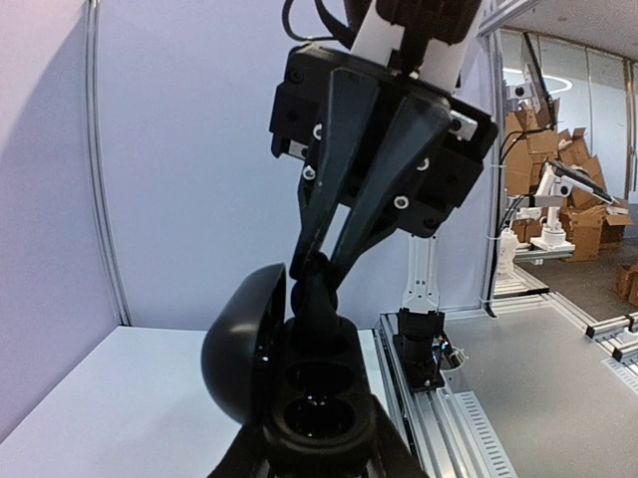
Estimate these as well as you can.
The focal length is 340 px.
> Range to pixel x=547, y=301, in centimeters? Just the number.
82.1
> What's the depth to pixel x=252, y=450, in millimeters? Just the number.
65
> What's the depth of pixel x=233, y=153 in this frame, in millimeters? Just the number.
765
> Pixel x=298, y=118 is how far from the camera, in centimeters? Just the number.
15.7
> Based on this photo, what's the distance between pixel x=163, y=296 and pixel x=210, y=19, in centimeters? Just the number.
73.0
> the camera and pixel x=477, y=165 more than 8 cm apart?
Yes
